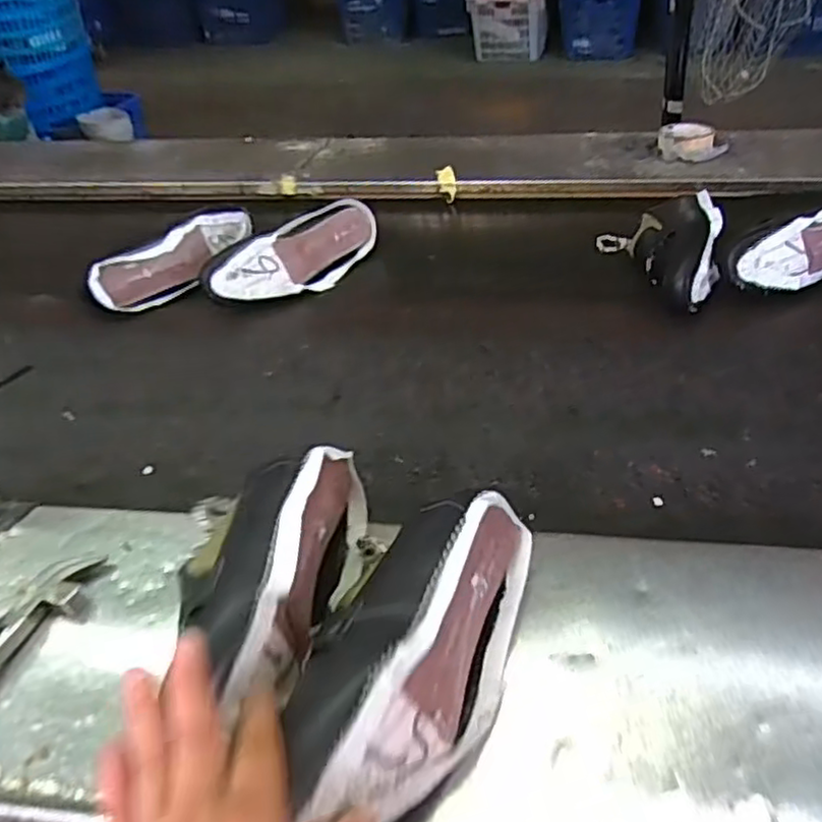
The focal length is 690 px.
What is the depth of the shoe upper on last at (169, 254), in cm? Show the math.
Opposite edges: (92, 299), (252, 223)
True size: about 23.6 cm
Apparent size = sqrt((252 - 92)^2 + (299 - 223)^2) = 177 px
Depth = focal length * true size / apparent size = 690 * 23.6 / 177 = 92.0 cm
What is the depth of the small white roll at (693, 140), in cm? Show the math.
Opposite edges: (656, 145), (729, 145)
True size: about 11.3 cm
Apparent size = 729 - 656 = 73 px
Depth = focal length * true size / apparent size = 690 * 11.3 / 73 = 106.8 cm
